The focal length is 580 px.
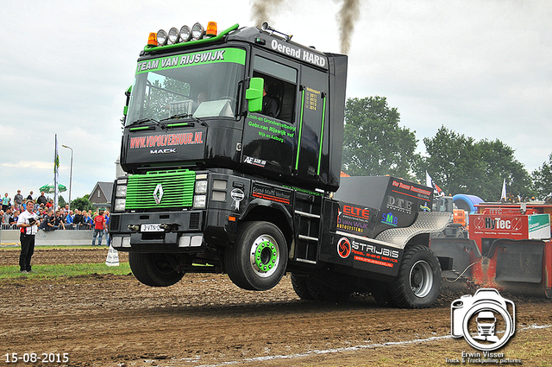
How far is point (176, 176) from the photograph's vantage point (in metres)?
7.58

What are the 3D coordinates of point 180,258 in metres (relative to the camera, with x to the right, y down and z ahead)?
(-1.36, 1.07, 8.26)

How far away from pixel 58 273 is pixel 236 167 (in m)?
9.18

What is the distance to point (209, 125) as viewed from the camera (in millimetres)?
7477

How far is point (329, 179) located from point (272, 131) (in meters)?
1.32

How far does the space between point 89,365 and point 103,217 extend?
73.6 feet

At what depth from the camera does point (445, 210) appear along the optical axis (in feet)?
71.7

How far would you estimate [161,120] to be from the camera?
26.2 feet

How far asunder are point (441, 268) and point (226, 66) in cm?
563

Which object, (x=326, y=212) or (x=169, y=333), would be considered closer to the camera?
(x=169, y=333)

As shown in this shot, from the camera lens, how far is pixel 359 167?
2221 inches

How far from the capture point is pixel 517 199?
629 inches

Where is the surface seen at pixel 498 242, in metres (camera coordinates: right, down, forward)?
(4.58, 1.21, 11.97)

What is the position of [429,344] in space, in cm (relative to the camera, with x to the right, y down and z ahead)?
(172, 180, 652)

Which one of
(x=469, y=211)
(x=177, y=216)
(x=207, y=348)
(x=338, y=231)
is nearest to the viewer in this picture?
(x=207, y=348)

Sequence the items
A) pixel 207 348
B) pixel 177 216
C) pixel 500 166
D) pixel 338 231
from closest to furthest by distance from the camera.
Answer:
pixel 207 348
pixel 177 216
pixel 338 231
pixel 500 166

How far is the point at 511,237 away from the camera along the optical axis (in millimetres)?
11875

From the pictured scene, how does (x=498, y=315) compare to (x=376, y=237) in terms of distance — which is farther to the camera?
(x=376, y=237)

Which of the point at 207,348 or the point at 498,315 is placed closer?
the point at 207,348

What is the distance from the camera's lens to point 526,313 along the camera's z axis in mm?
9266

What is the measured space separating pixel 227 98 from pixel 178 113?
78cm

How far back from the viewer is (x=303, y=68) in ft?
27.5

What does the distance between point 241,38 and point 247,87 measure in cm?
70
